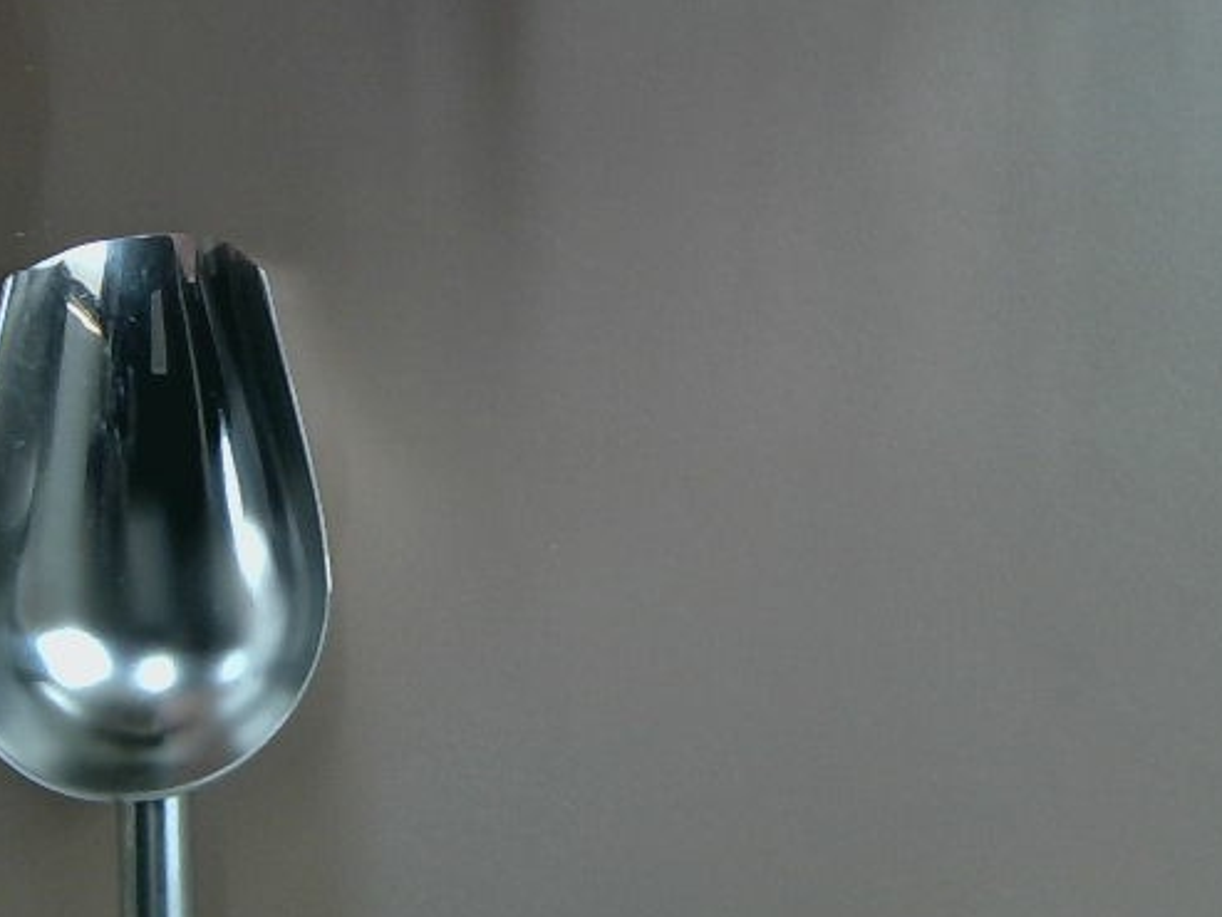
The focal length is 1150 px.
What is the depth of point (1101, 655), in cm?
35.0
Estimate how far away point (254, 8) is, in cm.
33.0
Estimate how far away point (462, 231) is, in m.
0.335
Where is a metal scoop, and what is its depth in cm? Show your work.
Position in the image: (147, 524)
Edges: (106, 801), (194, 243)
Size in the image = sqrt((194 - 106)**2 + (801 - 243)**2) = 565 px
Actual size ~ 14.8 cm
Depth = focal length * actual size / size in the image = 1150 * 14.8 / 565 = 30.1 cm
